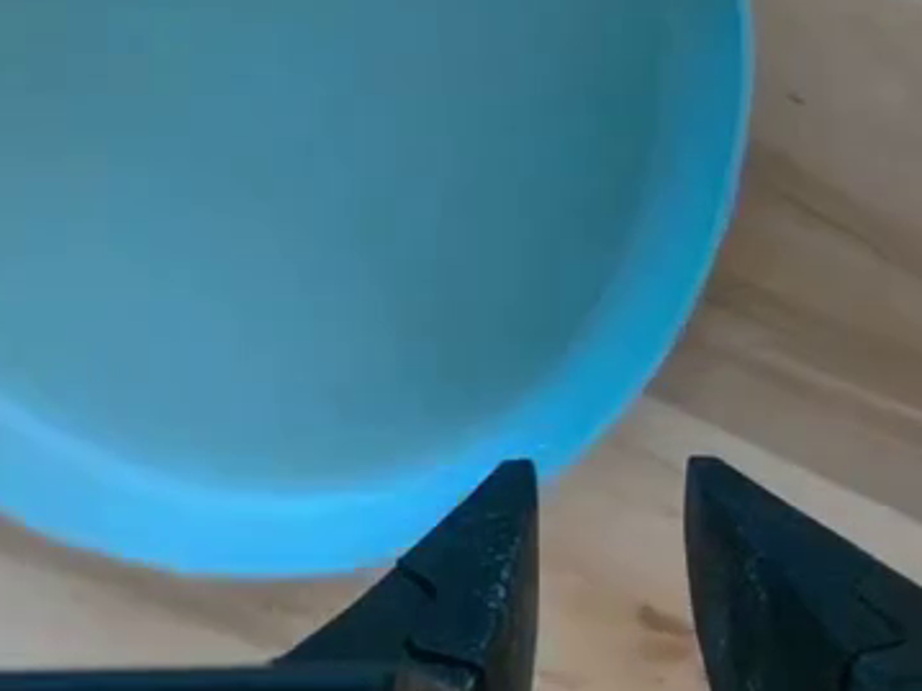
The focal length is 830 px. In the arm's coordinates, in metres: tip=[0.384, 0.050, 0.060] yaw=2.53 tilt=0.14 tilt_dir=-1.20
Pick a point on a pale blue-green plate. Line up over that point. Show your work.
Pale blue-green plate: at (211, 201)
Spot straight below the gripper: (618, 382)
Error right in the picture ≈ -0.083 m
Error up in the picture ≈ 0.031 m
Picture right, in the arm's axes = (cos(yaw), sin(yaw)) = (cos(2.53), sin(2.53)) = (-0.819, 0.574)
Picture up, in the arm's axes = (-sin(yaw), cos(yaw)) = (-0.574, -0.819)
Move = error right × picture right + error up × picture up = -0.083 × (-0.819, 0.574) + 0.031 × (-0.574, -0.819) = (0.050, -0.073) m
Goal = tip + move = (0.384, 0.050) + (0.050, -0.073) = (0.434, -0.023) m
Length of the move = √(0.050² + (-0.073)²) = 0.088 m
Lined up to begin with (within 0.02 m)? 0.088 ≥ 0.02, so no
